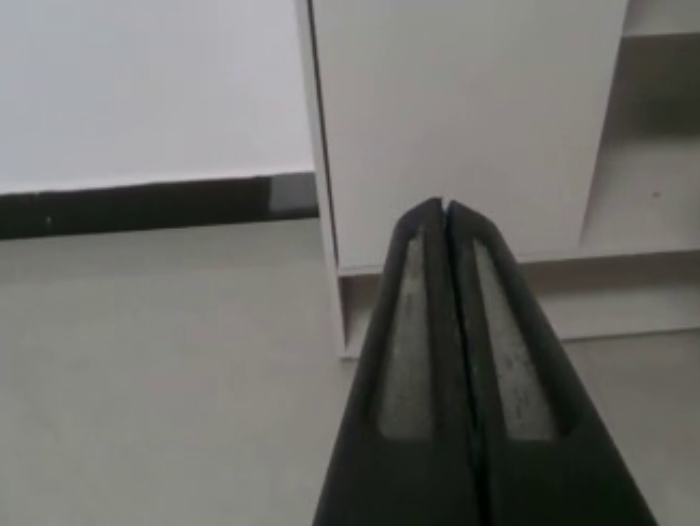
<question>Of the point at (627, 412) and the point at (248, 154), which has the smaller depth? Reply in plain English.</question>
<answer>The nearer one is the point at (627, 412).</answer>
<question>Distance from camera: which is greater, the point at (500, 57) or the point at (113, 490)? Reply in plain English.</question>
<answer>The point at (113, 490) is deeper.</answer>
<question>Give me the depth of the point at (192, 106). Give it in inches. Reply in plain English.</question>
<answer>It's about 28.9 inches away.</answer>
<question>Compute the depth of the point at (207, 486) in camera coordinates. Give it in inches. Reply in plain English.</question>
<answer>23.3 inches or so.</answer>
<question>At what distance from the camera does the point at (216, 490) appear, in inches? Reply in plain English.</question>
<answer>Approximately 23.2 inches.</answer>
